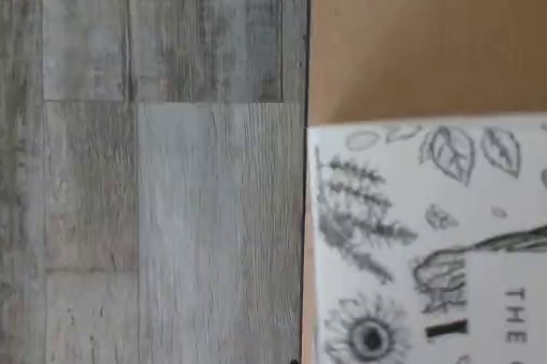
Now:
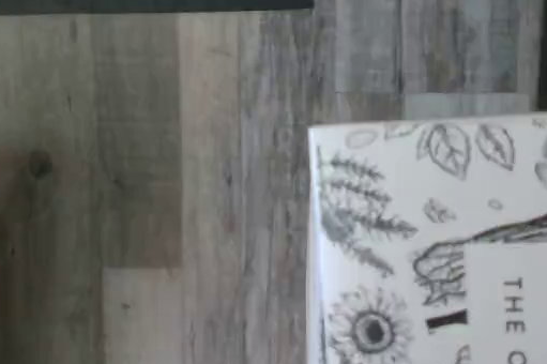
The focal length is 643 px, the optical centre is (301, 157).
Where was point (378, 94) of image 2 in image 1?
[102, 103]
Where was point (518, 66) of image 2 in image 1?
[286, 67]
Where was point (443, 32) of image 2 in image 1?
[185, 21]
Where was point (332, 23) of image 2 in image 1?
[38, 7]
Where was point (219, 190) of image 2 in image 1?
out of view
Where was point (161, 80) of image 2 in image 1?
out of view
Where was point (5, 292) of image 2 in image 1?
out of view
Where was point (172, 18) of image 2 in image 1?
out of view
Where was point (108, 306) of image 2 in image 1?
out of view
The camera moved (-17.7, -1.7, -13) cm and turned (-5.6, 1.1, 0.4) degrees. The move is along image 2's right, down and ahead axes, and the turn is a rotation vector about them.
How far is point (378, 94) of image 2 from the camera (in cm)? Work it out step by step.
Match in image 1: (102, 103)
Lens distortion: small
Without the rotation = (102, 103) rotated by (5.6, -1.1, -0.4) degrees = (85, 40)
Parallax in x = 85 - 378 = -293 px
Pixels from centre = 85 - 301 = -216 px
Depth = (focal length · move right - pixels from centre · move ahead) / parallax = (643 · (-17.7) - (-216) · (-13)) / (-293) = (-11381.1 - 2808) / (-293) = -14189.1 / (-293) = 48.4 cm
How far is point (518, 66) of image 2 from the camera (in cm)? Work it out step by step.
Match in image 1: (286, 67)
Lens distortion: small
Without the rotation = (286, 67) rotated by (5.6, -1.1, -0.4) degrees = (272, 2)
Parallax in x = 272 - 518 = -246 px
Pixels from centre = 272 - 301 = -29 px
Depth = (focal length · move right - pixels from centre · move ahead) / parallax = (643 · (-17.7) - (-29) · (-13)) / (-246) = (-11381.1 - 377) / (-246) = -11758.1 / (-246) = 47.8 cm
